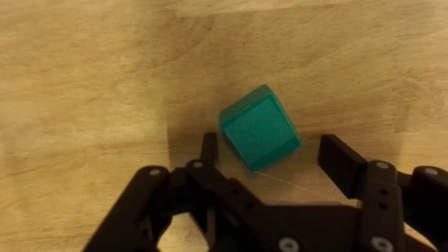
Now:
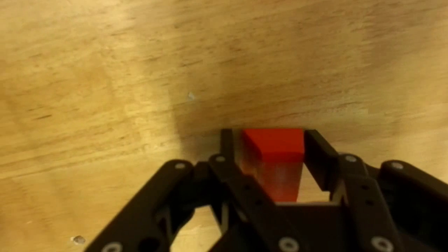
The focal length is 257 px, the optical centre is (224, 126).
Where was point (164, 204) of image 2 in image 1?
on the gripper
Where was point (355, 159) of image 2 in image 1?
on the gripper
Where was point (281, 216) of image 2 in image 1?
on the gripper
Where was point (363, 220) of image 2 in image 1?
on the gripper
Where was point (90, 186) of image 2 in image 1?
out of view
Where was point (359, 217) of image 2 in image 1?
on the gripper
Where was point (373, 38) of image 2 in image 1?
out of view
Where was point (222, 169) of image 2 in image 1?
on the gripper
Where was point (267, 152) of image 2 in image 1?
moved
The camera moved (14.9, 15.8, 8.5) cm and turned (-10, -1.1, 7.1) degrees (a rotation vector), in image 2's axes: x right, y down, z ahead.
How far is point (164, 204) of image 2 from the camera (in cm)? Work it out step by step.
In image 1: it moves with the camera, so can't triangulate
Depth by eye ~ 9.3 cm
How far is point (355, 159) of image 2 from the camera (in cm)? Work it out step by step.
In image 1: it moves with the camera, so can't triangulate
Depth by eye ~ 12.5 cm
